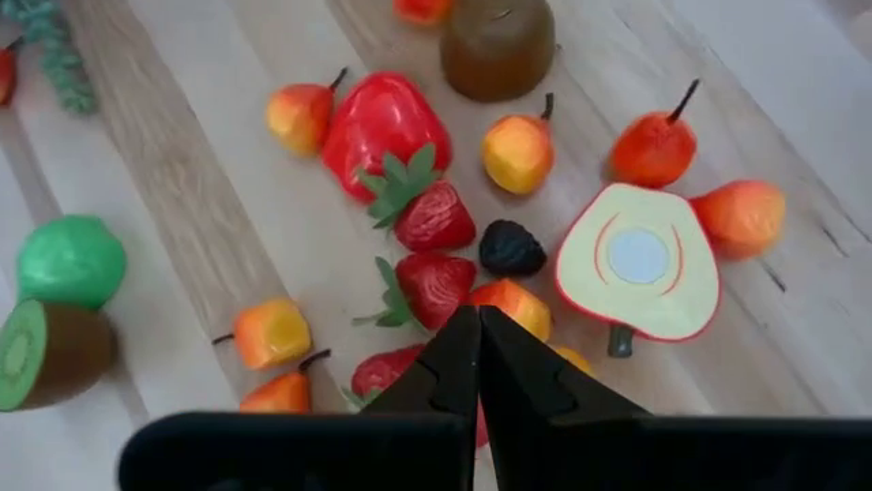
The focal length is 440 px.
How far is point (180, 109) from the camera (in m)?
0.23
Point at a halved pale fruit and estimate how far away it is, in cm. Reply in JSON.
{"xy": [638, 262], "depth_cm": 15.8}
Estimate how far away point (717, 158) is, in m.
0.18
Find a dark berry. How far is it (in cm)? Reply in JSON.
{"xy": [511, 248], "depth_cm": 17.4}
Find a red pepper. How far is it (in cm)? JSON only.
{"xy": [382, 116], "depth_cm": 18.6}
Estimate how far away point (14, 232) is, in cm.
23.6
